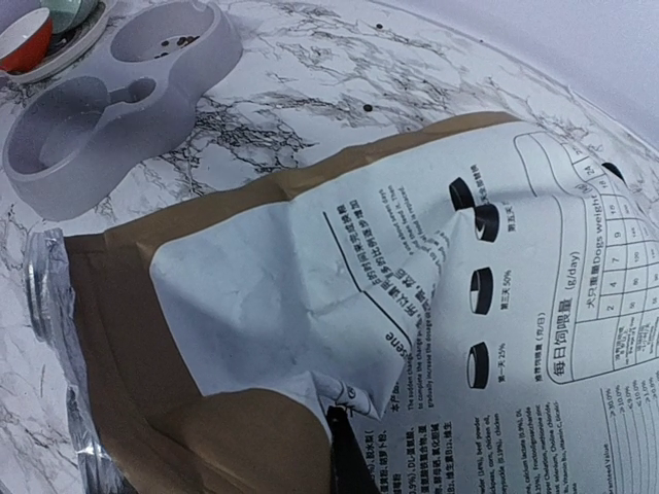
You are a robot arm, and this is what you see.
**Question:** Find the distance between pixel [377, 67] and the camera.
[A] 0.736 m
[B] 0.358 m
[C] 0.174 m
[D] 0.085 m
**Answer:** B

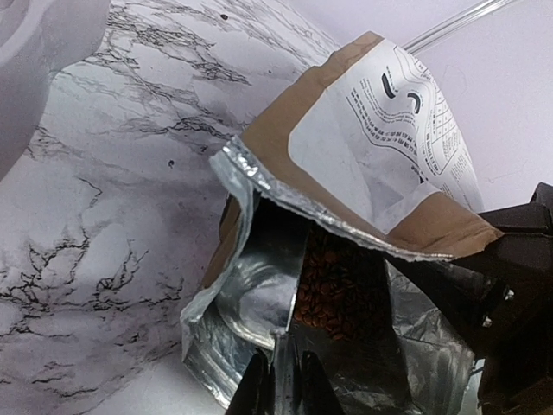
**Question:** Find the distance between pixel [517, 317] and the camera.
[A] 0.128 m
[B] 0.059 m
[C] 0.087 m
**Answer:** C

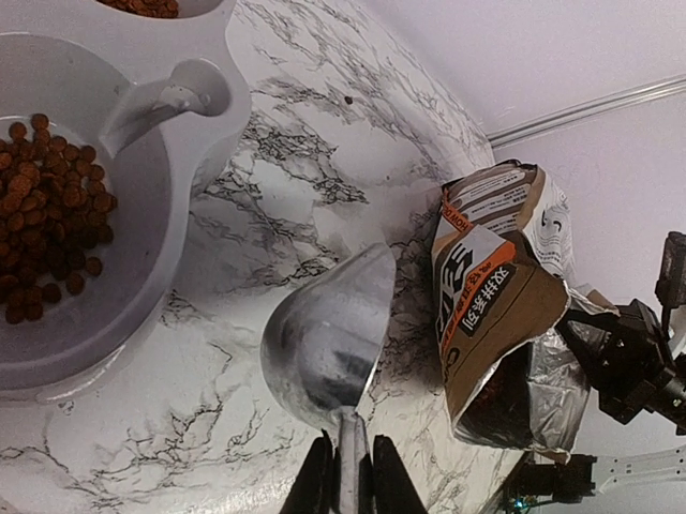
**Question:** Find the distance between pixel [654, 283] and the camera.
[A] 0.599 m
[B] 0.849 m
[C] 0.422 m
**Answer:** A

